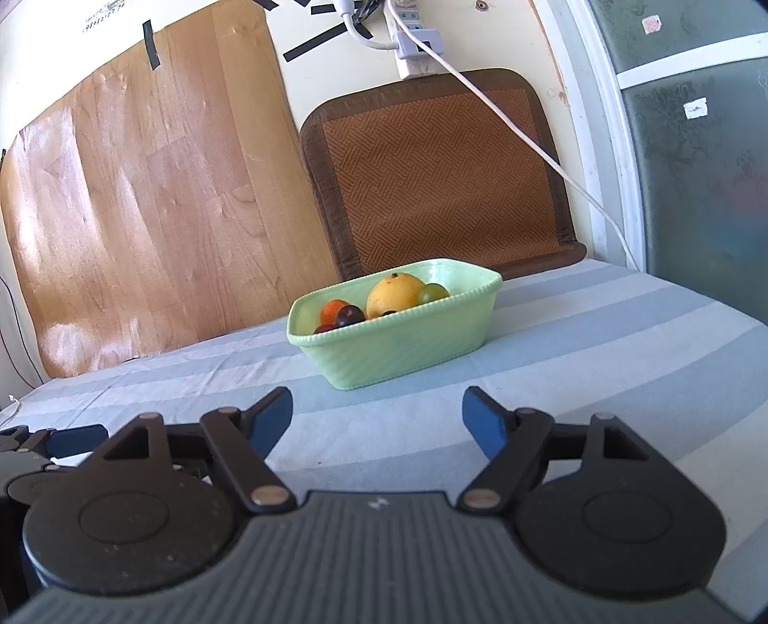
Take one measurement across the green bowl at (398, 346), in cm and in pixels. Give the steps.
Actual size: about 14.9 cm
Opposite edges: (301, 350), (497, 292)
Size in the image = sqrt((497 - 301)^2 + (350 - 292)^2) = 204 px
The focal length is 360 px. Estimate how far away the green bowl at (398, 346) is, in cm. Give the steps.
Distance from the camera = focal length * actual size / size in the image = 360 * 14.9 / 204 = 26.3 cm
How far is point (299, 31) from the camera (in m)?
0.430
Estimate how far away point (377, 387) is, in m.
0.262
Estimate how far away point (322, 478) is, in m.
0.180
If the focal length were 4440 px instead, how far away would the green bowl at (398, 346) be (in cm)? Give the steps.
Distance from the camera = focal length * actual size / size in the image = 4440 * 14.9 / 204 = 324.3 cm
